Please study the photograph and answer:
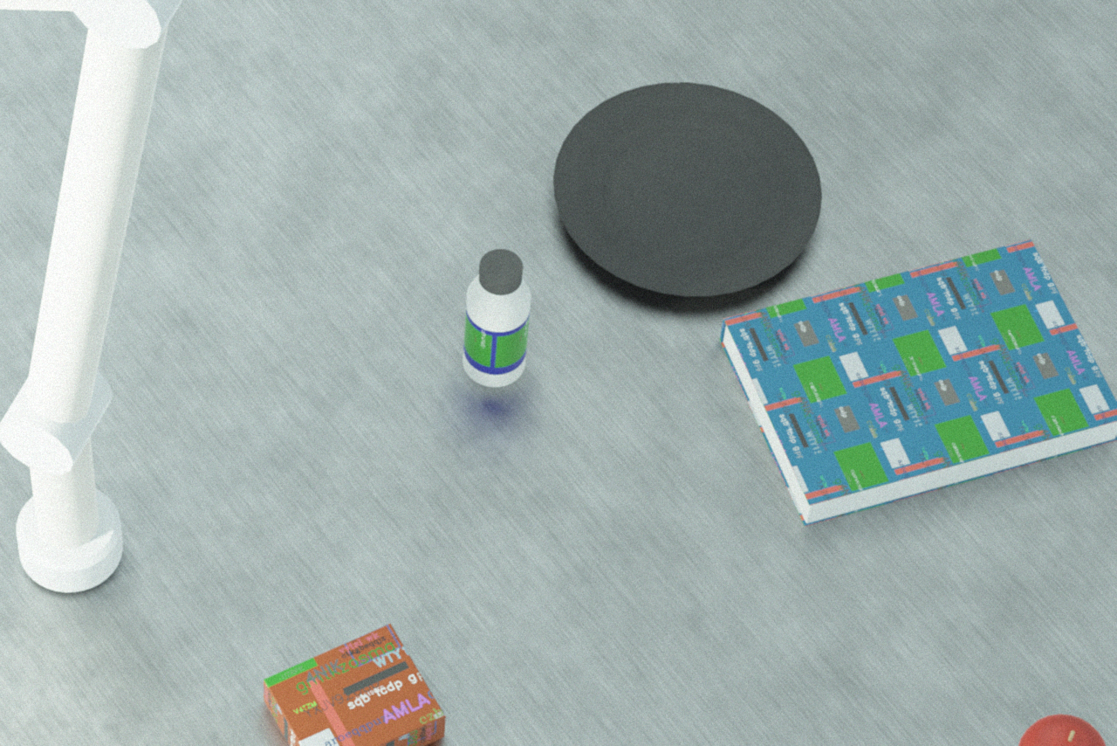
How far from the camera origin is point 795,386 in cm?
235.3

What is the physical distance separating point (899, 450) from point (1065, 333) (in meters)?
0.162

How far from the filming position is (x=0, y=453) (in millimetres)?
2316

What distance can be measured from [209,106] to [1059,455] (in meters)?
0.676

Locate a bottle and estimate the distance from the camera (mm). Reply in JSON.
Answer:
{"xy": [496, 321], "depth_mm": 2306}

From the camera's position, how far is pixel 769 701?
2241mm

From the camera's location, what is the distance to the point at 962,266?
7.942 ft

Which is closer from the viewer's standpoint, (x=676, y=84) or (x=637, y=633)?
(x=637, y=633)

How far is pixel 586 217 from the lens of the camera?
2.446 meters

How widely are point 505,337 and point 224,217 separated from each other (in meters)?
0.253

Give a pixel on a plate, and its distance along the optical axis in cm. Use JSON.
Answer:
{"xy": [687, 189], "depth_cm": 247.6}

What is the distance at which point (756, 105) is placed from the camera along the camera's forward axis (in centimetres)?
251.1

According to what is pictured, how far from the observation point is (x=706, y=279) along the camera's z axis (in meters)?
2.420

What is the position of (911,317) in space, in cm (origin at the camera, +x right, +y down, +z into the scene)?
(25.1, -3.9, 239.3)

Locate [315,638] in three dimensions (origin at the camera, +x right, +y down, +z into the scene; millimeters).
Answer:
(-162, 177, 2248)

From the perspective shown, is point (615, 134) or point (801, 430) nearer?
point (801, 430)

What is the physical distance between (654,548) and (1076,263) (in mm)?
405

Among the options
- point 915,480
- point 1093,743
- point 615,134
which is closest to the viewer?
point 1093,743

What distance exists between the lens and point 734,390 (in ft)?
7.814
